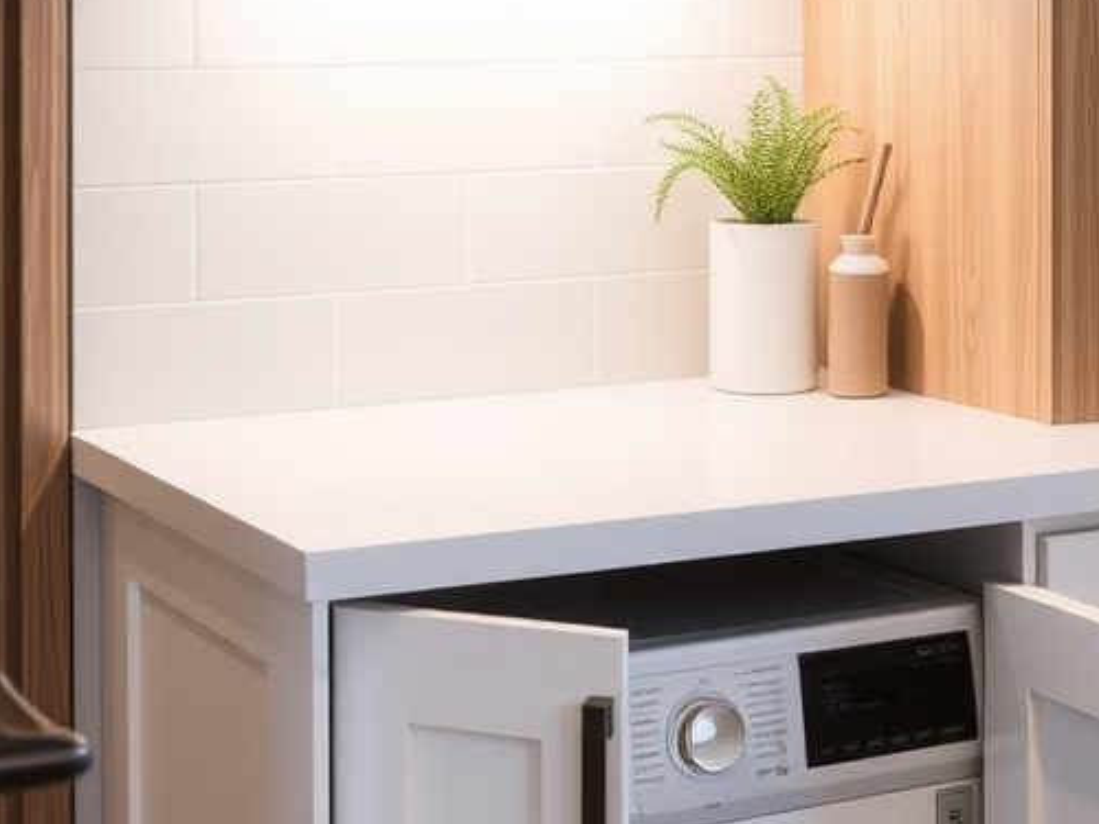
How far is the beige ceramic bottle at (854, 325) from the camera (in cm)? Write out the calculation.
Opposite edges: (858, 234), (856, 398)
True size ≈ 16.8 cm
Apparent size = √((858 − 856)² + (398 − 234)²) = 164 px
Focal length ≈ 2670 px
Distance from the camera = focal length × true size / apparent size = 2670 × 16.8 / 164 = 273.5 cm
